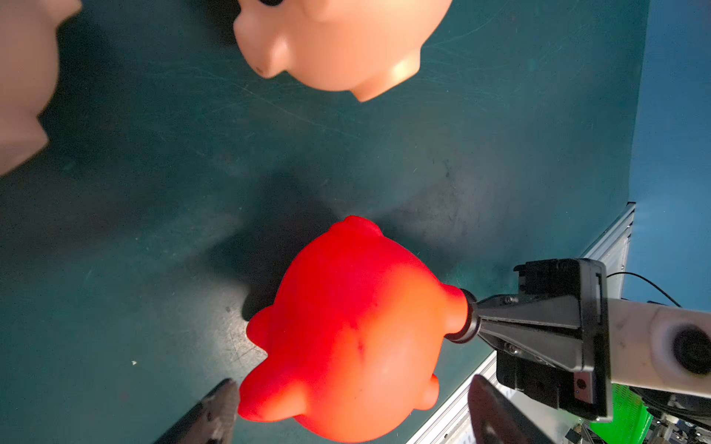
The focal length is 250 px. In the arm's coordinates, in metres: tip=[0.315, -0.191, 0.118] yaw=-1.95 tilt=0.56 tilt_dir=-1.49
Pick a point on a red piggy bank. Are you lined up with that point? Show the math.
Red piggy bank: pixel (359, 319)
Where the gripper would land: (328, 338)
Gap right in the image ≈ 0.013 m
Gap up in the image ≈ 0.007 m
Image right, in the arm's axes = (cos(yaw), sin(yaw)) = (cos(-1.95), sin(-1.95)) = (-0.370, -0.929)
Image up, in the arm's axes = (-sin(yaw), cos(yaw)) = (0.929, -0.370)
Move = gap right × image right + gap up × image up = 0.013 × (-0.370, -0.929) + 0.007 × (0.929, -0.370) = (0.002, -0.015) m
Goal = tip + move = (0.315, -0.191) + (0.002, -0.015) = (0.317, -0.206) m
Distance to move = √(0.002² + (-0.015)²) = 0.015 m
Lined up (within 0.02 m)? 0.015 < 0.02, so yes
